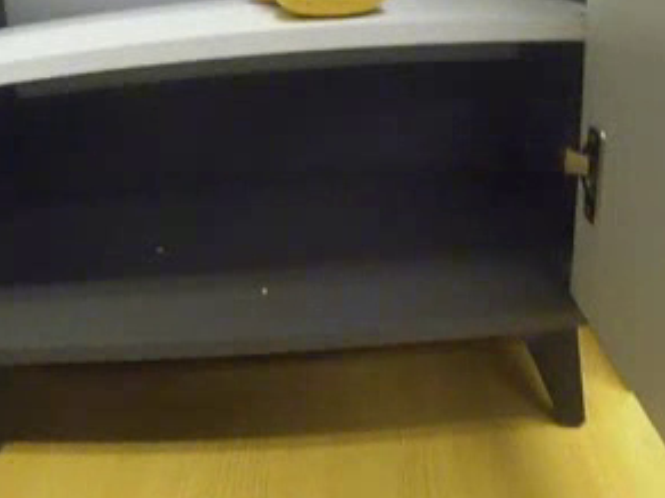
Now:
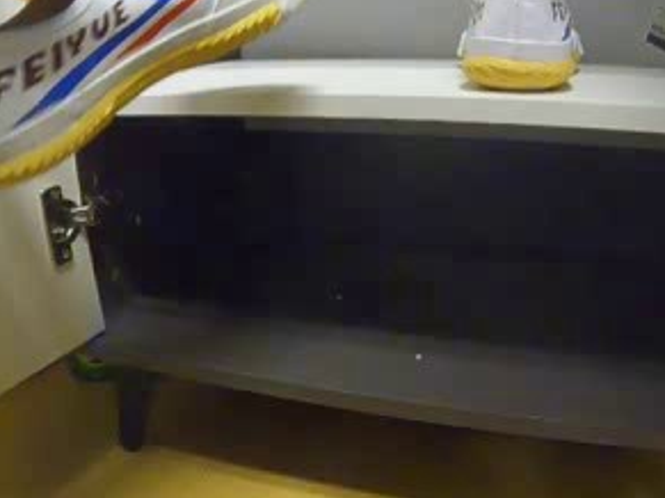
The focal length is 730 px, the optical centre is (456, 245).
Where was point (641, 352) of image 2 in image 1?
[469, 256]
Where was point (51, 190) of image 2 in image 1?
out of view
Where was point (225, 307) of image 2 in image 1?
[51, 282]
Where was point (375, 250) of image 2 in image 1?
[175, 201]
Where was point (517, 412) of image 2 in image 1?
[380, 327]
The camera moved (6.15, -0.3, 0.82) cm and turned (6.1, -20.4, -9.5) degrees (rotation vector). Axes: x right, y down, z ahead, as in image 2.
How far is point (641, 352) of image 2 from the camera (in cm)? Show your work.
Same point in image 1: (469, 256)
Lens distortion: too large to triangulate
Depth ~ 49.4 cm
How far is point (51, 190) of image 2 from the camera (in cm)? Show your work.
Same point in image 1: out of view, so can't triangulate
Depth ~ 44.4 cm
